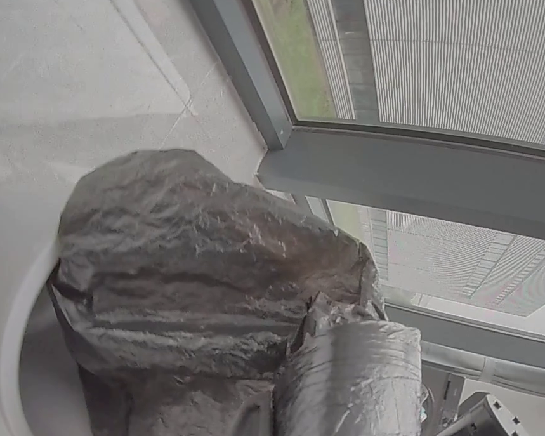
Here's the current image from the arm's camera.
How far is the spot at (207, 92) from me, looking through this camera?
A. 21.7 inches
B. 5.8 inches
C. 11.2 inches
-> A
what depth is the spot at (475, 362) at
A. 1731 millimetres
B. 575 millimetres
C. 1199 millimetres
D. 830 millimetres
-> A
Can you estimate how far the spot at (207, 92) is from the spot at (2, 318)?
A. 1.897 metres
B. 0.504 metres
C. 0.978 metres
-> B
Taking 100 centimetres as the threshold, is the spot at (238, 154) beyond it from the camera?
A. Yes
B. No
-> B
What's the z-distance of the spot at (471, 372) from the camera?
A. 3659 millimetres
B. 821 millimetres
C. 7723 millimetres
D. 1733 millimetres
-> D
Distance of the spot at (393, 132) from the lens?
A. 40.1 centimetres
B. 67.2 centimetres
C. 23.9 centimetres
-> B
